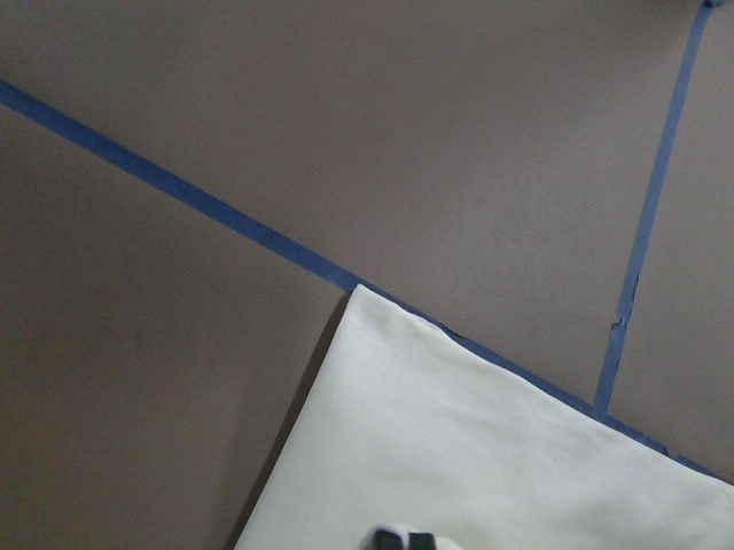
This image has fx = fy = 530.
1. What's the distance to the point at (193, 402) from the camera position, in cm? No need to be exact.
24 centimetres.
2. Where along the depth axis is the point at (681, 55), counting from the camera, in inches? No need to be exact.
16 inches.
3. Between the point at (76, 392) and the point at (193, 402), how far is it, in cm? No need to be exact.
5 centimetres.
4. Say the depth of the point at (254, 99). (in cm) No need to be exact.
29 centimetres.
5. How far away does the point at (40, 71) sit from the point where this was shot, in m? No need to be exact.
0.26 metres.
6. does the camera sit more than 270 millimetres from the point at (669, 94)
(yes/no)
Yes.
